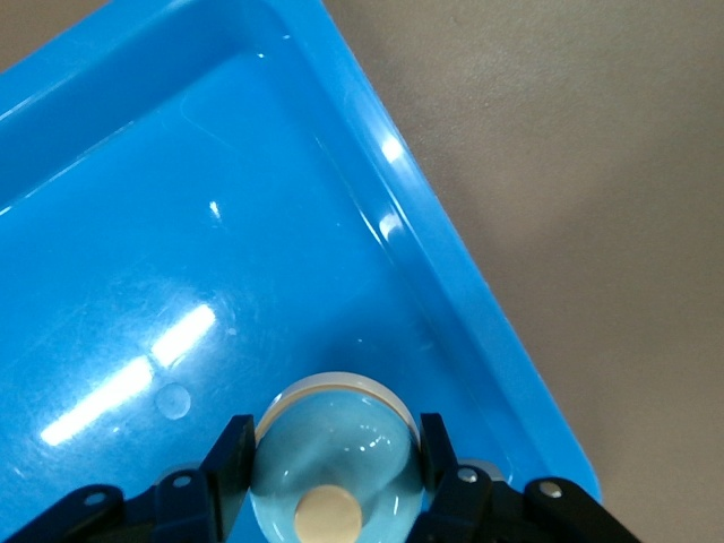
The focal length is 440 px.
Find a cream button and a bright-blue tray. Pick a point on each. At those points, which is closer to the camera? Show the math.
Cream button: at (328, 517), depth ≈ 12.1 cm
Bright-blue tray: at (227, 231), depth ≈ 18.2 cm
Compare the depths: 12.1 < 18.2
Closer: cream button
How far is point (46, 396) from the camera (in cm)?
19.0
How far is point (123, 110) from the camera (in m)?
0.171
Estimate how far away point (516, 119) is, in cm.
17.6
